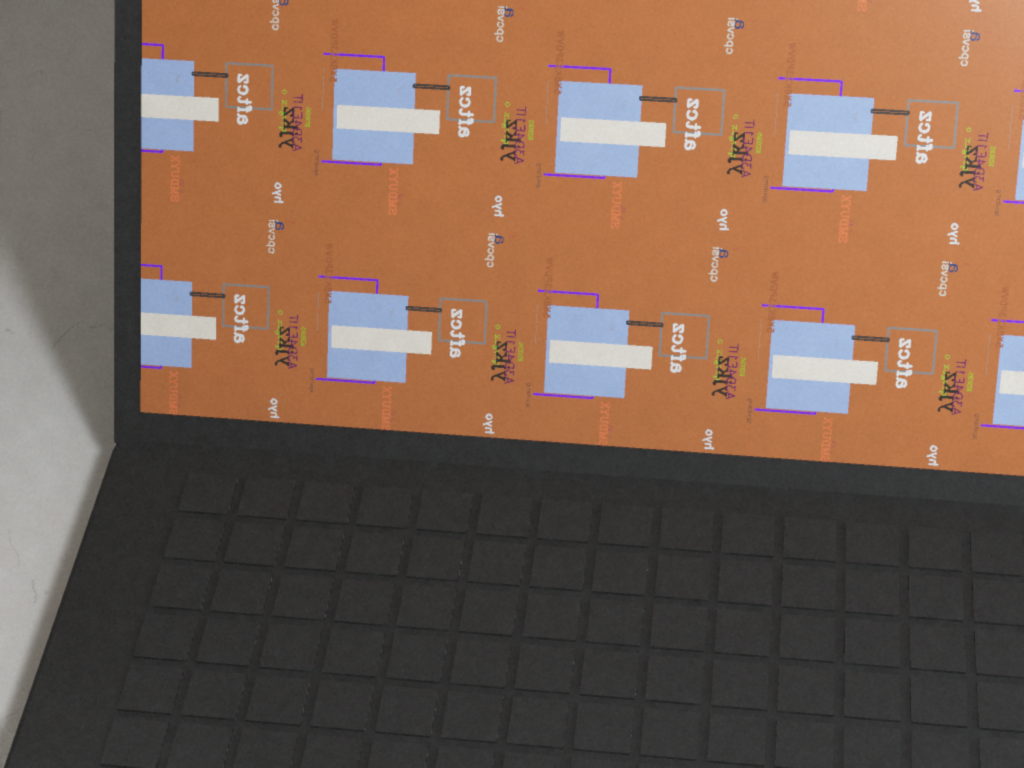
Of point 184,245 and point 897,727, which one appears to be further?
point 184,245

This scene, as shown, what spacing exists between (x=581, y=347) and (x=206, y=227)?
125 millimetres

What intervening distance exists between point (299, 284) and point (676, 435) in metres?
0.13

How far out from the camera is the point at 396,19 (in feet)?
2.07

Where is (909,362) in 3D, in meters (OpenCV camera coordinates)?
(0.123, -0.007, 0.637)

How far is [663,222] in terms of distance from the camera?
0.64 metres

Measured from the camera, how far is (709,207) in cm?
63.3

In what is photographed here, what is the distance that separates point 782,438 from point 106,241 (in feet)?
0.88

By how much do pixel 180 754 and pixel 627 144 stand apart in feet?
0.74

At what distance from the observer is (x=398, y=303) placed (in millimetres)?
651

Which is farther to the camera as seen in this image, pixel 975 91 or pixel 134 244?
pixel 134 244

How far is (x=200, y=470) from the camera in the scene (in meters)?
0.66

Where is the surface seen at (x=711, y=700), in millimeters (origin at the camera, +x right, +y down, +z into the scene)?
(58, 91, 594)

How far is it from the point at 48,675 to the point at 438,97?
0.690 ft

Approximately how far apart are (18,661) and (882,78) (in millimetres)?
316

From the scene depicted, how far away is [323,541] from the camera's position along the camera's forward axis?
639mm

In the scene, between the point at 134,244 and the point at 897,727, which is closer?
the point at 897,727

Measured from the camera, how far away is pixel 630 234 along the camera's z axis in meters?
0.64

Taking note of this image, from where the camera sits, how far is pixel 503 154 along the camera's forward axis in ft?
2.09

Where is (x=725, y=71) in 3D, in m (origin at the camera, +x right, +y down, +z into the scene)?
(0.065, -0.095, 0.623)

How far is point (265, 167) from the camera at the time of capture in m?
0.65
